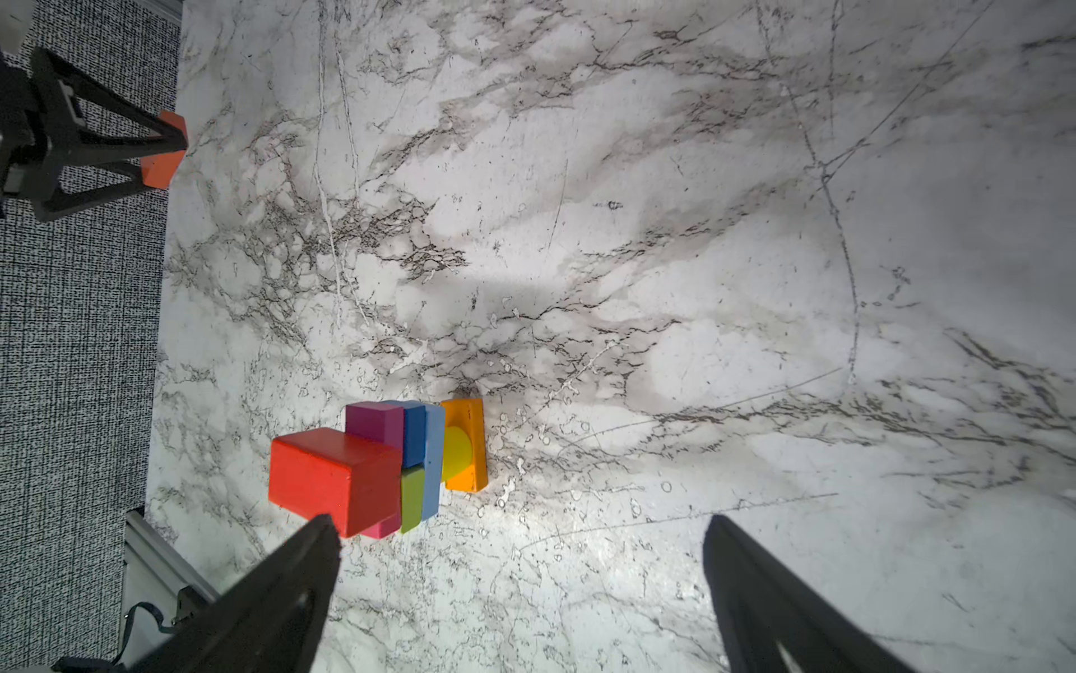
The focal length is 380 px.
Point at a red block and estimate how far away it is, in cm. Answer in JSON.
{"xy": [334, 473], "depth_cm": 16.0}
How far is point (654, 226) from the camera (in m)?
0.215
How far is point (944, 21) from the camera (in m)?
0.160
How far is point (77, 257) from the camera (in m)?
0.518
